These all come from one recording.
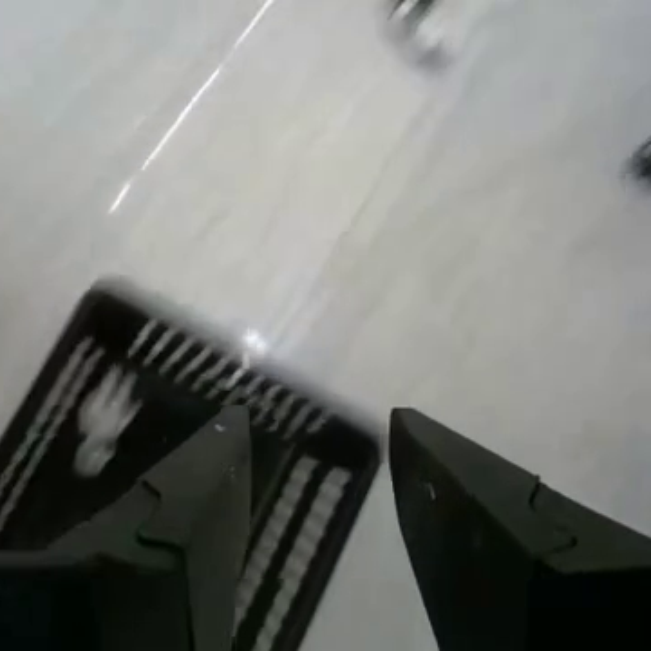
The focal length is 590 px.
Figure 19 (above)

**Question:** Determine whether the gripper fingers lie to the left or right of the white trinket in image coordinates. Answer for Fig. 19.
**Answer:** right

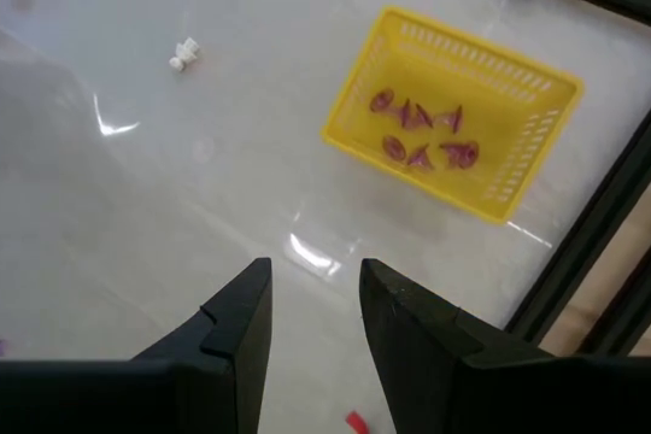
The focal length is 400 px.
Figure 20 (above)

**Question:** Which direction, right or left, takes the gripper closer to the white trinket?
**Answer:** left

